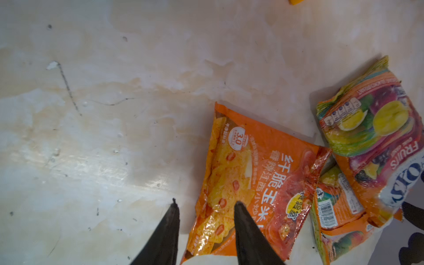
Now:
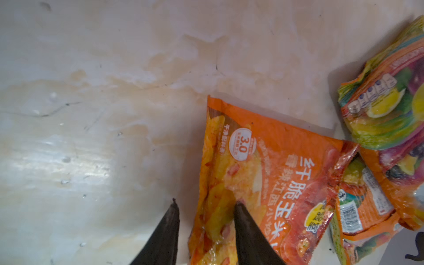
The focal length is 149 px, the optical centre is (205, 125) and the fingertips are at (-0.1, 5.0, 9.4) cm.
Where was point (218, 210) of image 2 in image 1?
[217, 185]
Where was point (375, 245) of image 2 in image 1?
[351, 244]
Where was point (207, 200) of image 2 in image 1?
[210, 177]
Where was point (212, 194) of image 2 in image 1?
[214, 173]
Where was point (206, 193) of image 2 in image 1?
[210, 172]
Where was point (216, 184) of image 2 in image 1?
[217, 165]
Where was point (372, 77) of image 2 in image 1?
[342, 99]
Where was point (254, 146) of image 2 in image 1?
[247, 140]
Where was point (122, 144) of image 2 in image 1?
[156, 129]
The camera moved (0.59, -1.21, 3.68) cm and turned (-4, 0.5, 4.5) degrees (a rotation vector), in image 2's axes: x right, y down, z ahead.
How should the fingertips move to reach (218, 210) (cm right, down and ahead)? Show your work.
Match in image 1: (217, 185)
Lens distortion: small
Without the rotation = (217, 185) rotated by (4, -0.5, -4.5) degrees = (220, 172)
Parallax in y = 172 - 210 = -38 px
Pixels from centre = 172 - 125 = 47 px
Depth = (focal length · move down - pixels from centre · move ahead) / parallax = (149 · (-1.21) - 47 · 3.68) / (-38) = (-180.29 - 172.96) / (-38) = -353.25 / (-38) = 9.3 cm
Right of the camera ≈ 0.8 cm
Down from the camera ≈ 5.0 cm
From the fingertips = (right, down, depth) - fingertips = (0.8, 5.0, 9.3) - (-0.1, 5.0, 9.4) = (0.9, 0.0, -0.1) cm
Would closing now pinch that exact spot? yes
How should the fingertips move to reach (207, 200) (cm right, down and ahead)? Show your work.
Match in image 1: (210, 177)
Lens distortion: small
Without the rotation = (210, 177) rotated by (4, -0.5, -4.5) degrees = (212, 165)
Parallax in y = 165 - 200 = -35 px
Pixels from centre = 165 - 125 = 40 px
Depth = (focal length · move down - pixels from centre · move ahead) / parallax = (149 · (-1.21) - 40 · 3.68) / (-35) = (-180.29 - 147.2) / (-35) = -327.49 / (-35) = 9.4 cm
Right of the camera ≈ 0.1 cm
Down from the camera ≈ 4.4 cm
From the fingertips = (right, down, depth) - fingertips = (0.1, 4.4, 9.4) - (-0.1, 5.0, 9.4) = (0.2, -0.6, 0.0) cm
Would closing now pinch that exact spot? yes
